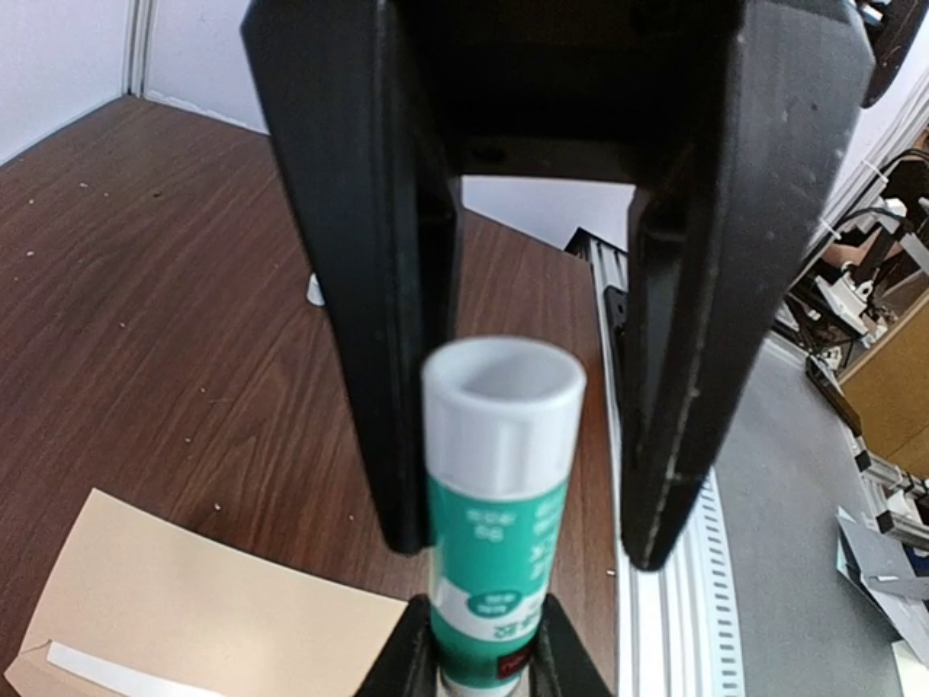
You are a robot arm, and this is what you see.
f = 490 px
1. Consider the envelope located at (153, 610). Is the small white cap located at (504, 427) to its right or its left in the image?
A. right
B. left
A.
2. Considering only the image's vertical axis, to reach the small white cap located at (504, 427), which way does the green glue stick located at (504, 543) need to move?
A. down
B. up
B.
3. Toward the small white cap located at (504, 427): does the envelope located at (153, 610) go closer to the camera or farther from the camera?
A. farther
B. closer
B.
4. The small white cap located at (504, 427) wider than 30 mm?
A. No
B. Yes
A.
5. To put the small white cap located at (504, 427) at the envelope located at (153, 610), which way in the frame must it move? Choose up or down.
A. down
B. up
A.
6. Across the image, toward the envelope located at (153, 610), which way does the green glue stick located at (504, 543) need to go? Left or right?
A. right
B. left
B.
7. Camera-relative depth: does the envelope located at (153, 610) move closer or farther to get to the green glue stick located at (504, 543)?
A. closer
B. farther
A.
